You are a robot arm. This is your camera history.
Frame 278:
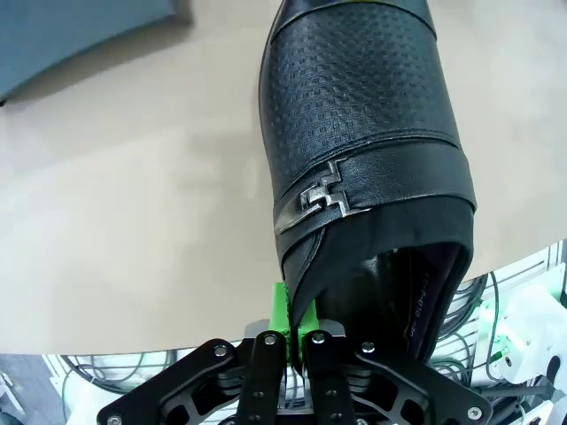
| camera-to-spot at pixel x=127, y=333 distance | 29 centimeters |
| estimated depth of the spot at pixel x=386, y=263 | 14 centimeters |
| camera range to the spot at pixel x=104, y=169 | 25 centimeters |
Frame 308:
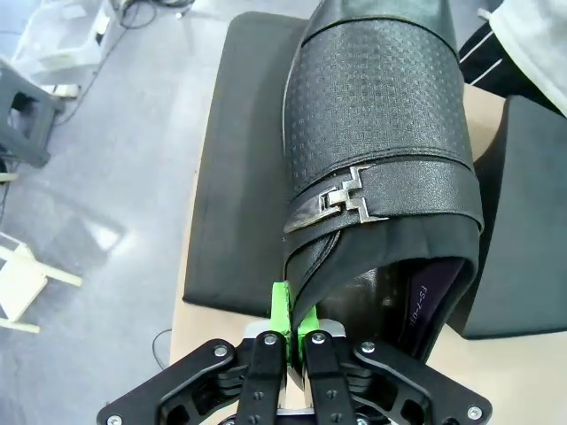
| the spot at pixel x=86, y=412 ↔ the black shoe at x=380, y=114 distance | 169 centimeters |
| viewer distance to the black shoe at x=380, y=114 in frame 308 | 10 centimeters |
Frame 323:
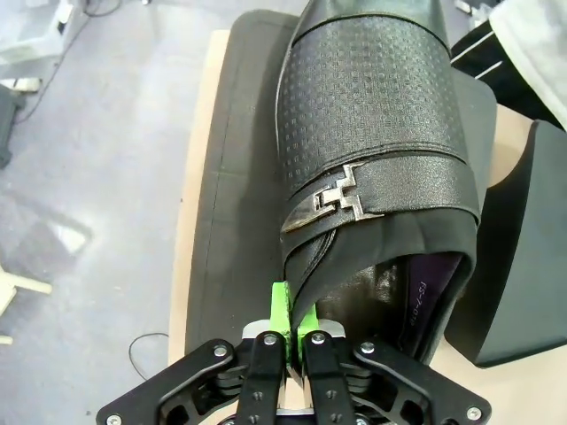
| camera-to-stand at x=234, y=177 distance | 20 centimeters |
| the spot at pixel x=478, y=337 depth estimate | 26 centimeters |
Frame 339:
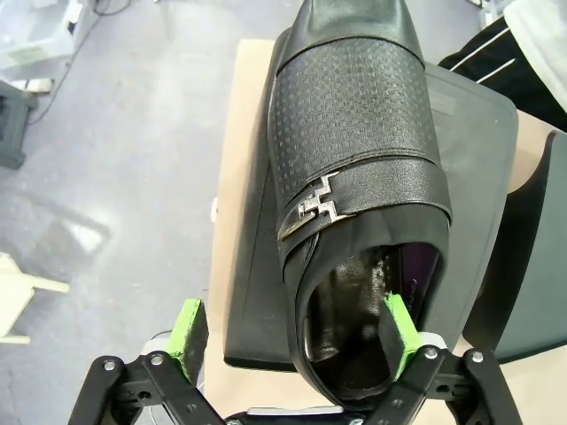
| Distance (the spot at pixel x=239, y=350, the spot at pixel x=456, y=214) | 20 centimeters |
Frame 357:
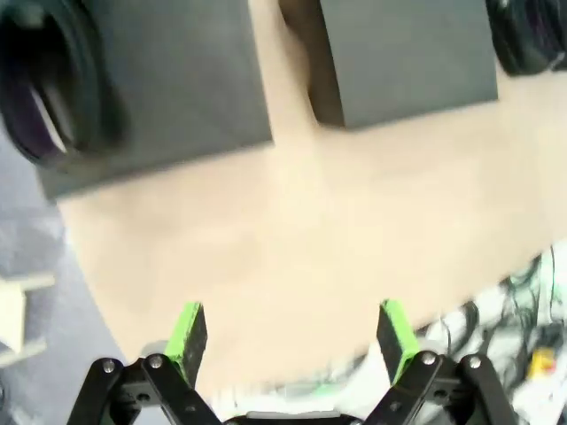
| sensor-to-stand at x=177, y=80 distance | 23 centimeters |
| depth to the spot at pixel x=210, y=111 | 24 centimeters |
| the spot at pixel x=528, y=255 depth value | 42 centimeters |
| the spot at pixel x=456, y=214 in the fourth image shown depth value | 22 centimeters |
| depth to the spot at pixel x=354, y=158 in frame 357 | 34 centimeters |
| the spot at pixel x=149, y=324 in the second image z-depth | 115 centimeters |
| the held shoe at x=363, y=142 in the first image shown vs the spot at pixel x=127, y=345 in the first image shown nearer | the held shoe at x=363, y=142 in the first image shown |
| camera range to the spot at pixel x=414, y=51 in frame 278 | 11 centimeters |
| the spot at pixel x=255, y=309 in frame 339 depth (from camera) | 23 centimeters |
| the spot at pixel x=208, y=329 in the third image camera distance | 21 centimeters |
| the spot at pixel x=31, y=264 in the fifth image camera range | 107 centimeters |
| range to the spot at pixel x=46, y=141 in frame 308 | 120 centimeters |
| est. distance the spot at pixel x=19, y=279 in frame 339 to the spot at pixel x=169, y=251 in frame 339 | 60 centimeters |
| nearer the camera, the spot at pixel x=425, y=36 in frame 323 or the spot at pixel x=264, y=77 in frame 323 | the spot at pixel x=425, y=36 in frame 323 |
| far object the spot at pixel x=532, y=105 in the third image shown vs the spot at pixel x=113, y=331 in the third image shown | the spot at pixel x=113, y=331 in the third image shown |
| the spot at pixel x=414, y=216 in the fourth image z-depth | 11 centimeters |
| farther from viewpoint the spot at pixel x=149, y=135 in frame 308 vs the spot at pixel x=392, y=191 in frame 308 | the spot at pixel x=149, y=135 in frame 308 |
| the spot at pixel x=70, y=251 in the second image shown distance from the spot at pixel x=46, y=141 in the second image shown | 55 centimeters |
